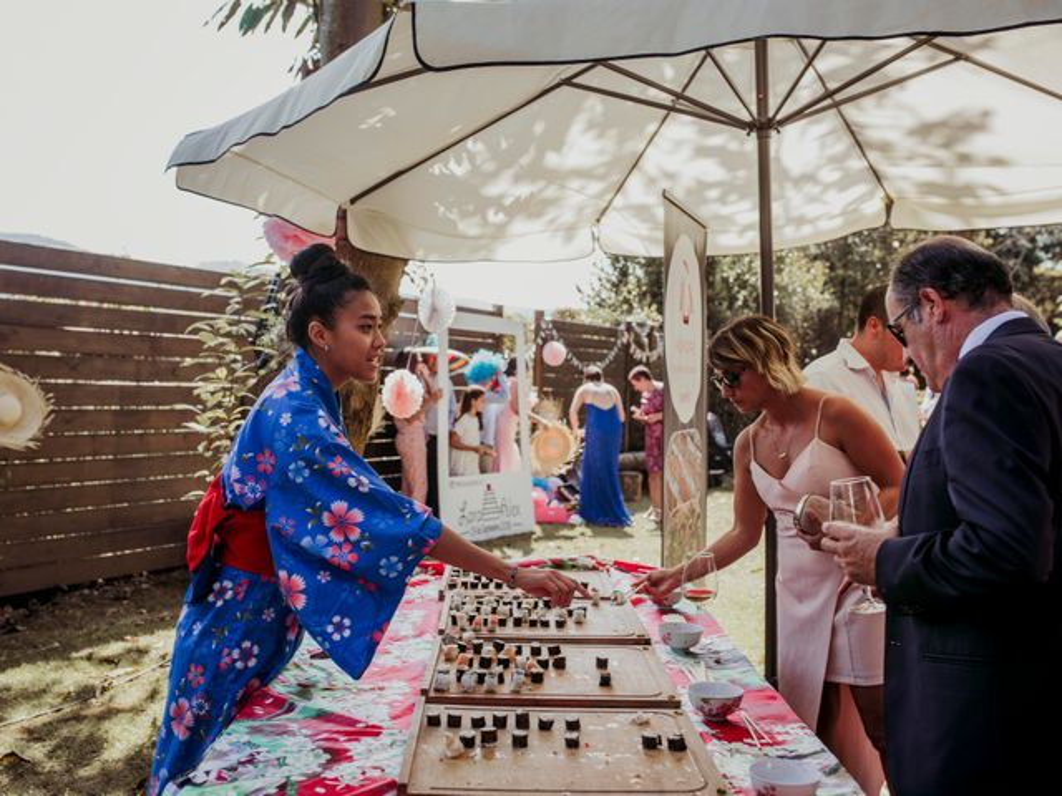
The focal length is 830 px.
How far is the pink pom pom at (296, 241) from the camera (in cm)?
441.4
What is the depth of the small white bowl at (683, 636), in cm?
227.1
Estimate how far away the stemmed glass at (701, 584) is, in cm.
240.8
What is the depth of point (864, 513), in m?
1.730
